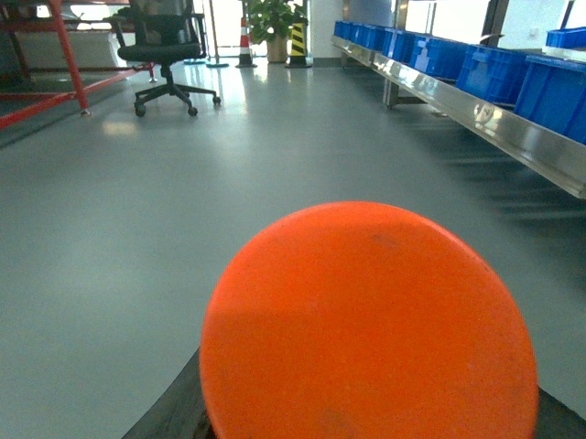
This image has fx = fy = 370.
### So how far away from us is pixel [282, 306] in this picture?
7.0 centimetres

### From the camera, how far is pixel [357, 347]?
6.6 centimetres

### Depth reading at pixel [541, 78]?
97.8 centimetres

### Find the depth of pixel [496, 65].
121.9 centimetres

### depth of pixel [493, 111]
113.2 centimetres

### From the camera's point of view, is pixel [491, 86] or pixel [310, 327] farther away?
Pixel [491, 86]

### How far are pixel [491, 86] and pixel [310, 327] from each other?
143.8 centimetres

